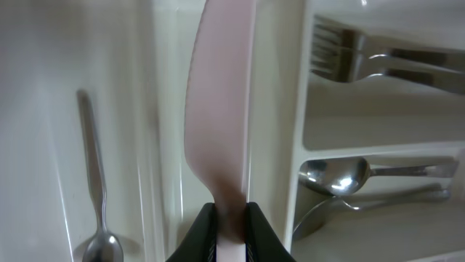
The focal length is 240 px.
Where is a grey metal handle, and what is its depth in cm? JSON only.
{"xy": [97, 190], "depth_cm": 16.9}
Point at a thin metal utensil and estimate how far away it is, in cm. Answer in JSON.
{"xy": [336, 204], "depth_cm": 21.1}
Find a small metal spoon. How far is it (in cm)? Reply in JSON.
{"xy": [104, 250], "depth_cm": 17.5}
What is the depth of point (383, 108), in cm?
20.1
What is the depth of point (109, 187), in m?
0.170
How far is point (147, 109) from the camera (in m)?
0.164
